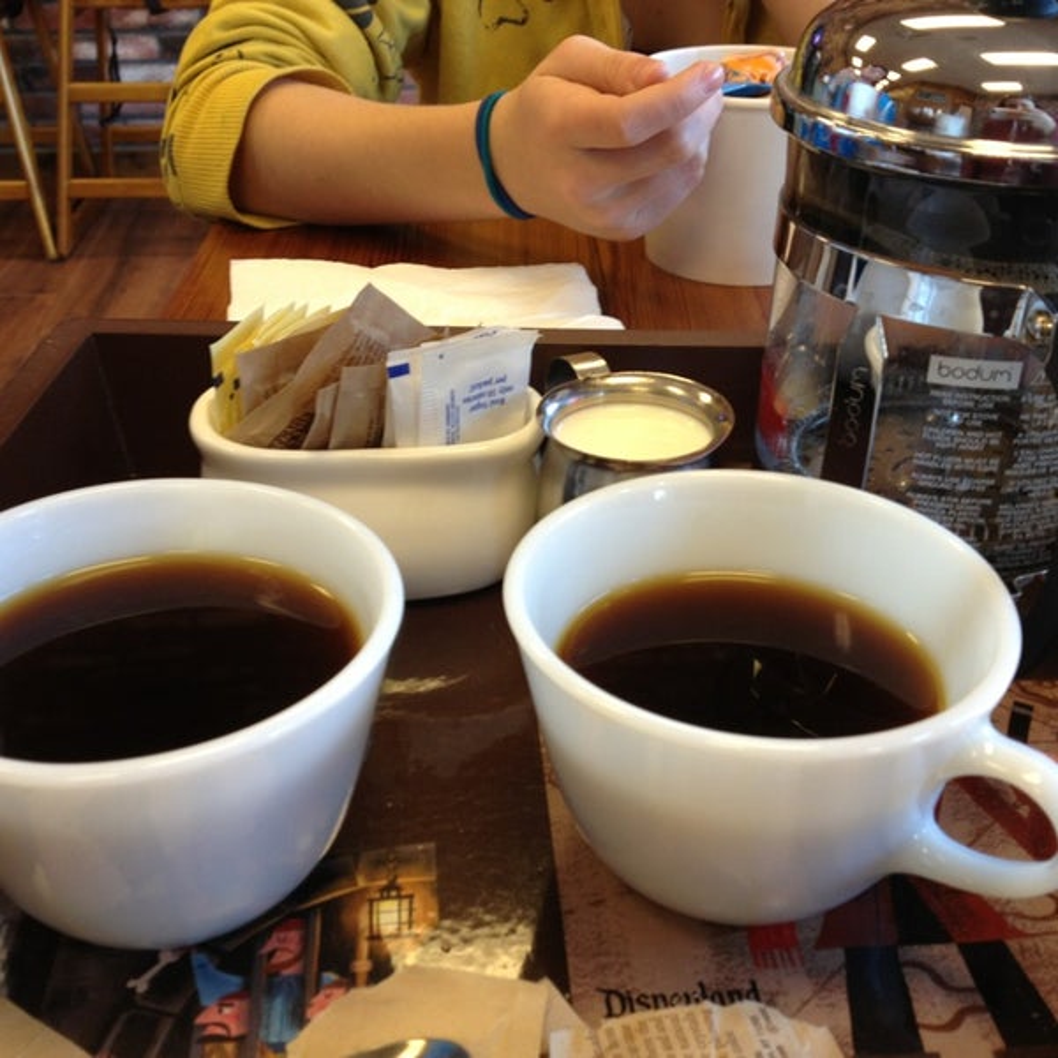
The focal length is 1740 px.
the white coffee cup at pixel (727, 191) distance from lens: 67.7 centimeters
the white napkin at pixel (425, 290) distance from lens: 67.8 centimeters
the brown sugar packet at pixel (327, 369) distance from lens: 51.0 centimeters
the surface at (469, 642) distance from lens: 51.1 centimeters
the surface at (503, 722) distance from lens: 48.6 centimeters
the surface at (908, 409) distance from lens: 47.8 centimeters
